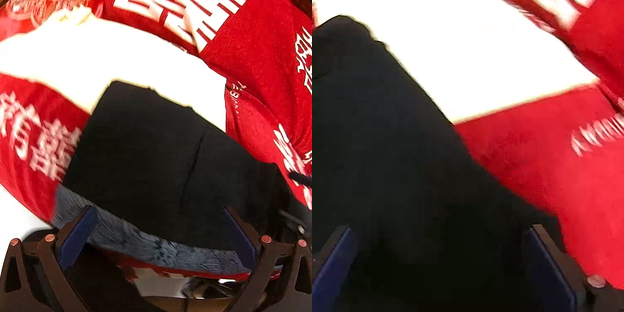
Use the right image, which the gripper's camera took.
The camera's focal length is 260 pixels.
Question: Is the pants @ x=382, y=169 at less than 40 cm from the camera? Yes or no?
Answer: yes

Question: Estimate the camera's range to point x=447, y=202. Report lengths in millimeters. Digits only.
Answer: 154

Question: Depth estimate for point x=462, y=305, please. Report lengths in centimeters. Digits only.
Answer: 12.9

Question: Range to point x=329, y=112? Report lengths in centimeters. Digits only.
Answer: 17.4

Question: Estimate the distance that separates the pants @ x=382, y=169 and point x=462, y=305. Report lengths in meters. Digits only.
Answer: 0.098

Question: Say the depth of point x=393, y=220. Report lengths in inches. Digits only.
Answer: 5.8

